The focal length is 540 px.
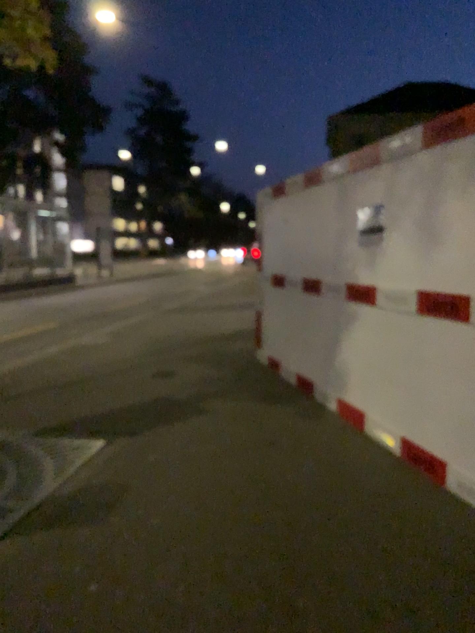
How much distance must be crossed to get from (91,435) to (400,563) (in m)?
2.51

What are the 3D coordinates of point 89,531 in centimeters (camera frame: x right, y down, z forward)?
(-73, 110, 267)

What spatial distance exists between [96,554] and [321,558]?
1024mm

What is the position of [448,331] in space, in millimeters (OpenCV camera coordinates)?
(1218, 126, 3105)

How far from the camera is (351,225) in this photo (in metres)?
4.20

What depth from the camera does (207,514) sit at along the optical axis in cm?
283

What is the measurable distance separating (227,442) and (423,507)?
1.48m

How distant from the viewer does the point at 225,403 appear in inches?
193

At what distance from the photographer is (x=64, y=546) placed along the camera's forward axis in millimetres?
2543

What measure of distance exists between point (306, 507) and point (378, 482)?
54 centimetres

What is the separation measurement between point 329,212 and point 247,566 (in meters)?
3.06

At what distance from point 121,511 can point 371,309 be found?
2.21 meters

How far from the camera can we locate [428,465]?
324 centimetres

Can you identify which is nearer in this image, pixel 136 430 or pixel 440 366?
pixel 440 366

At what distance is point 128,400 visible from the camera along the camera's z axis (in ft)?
16.3

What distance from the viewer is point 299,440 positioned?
12.9ft

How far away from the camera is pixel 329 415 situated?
456 centimetres

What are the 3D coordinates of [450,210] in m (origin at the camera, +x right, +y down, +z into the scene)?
(1.19, -0.56, 3.01)

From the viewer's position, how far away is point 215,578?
2271mm
